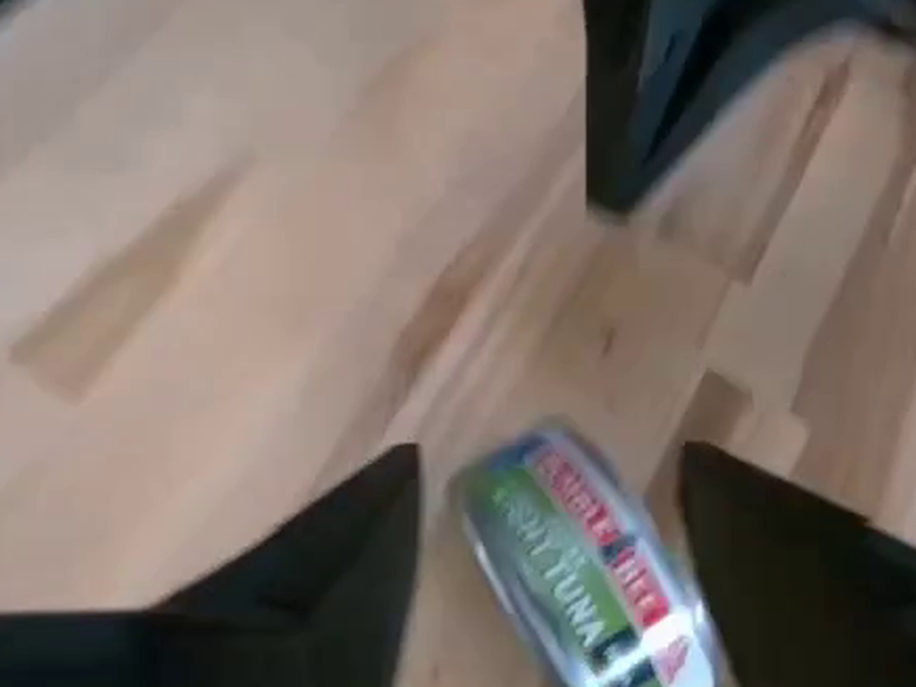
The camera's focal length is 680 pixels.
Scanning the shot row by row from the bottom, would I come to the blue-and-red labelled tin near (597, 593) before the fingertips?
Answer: Yes.
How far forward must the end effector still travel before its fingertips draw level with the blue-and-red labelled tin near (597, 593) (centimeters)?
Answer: 2.9 cm.
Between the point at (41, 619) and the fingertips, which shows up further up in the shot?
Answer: The fingertips.
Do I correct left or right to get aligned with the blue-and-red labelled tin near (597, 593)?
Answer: Right.
